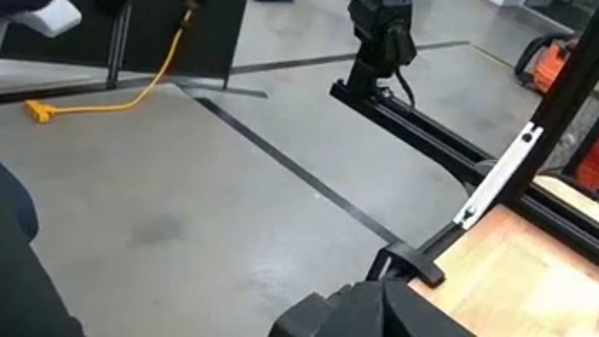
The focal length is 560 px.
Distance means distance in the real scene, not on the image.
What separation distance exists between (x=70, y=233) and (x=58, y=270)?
0.472ft

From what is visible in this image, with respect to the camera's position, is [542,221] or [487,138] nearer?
[542,221]

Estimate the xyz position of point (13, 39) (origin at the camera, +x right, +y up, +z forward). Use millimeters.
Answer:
(-1030, 462, 2088)

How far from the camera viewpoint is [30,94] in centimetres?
206.7

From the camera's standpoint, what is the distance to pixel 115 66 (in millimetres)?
2286

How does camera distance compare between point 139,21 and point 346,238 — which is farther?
point 139,21

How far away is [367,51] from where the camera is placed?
0.751 metres

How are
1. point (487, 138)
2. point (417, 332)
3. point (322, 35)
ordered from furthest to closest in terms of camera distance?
point (322, 35)
point (487, 138)
point (417, 332)

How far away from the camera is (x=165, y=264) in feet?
5.190

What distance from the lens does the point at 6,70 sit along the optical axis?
2.080 meters

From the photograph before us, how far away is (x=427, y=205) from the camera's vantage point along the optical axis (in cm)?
232.3

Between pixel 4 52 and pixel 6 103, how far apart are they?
231 millimetres

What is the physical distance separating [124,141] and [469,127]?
1948mm

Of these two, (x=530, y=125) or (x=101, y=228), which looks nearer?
(x=530, y=125)

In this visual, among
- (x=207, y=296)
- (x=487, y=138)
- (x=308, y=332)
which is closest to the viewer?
(x=308, y=332)

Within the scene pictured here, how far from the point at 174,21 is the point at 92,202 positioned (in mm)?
936

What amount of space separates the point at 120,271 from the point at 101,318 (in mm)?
170

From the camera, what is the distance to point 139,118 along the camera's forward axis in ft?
7.162

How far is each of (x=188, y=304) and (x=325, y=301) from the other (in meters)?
1.194

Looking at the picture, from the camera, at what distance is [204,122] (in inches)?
91.44

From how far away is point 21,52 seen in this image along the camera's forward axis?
2122 mm

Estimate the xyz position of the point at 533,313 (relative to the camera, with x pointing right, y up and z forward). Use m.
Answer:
(0.222, -0.137, 0.513)

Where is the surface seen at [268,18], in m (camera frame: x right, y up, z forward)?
(-0.194, 0.952, 3.663)
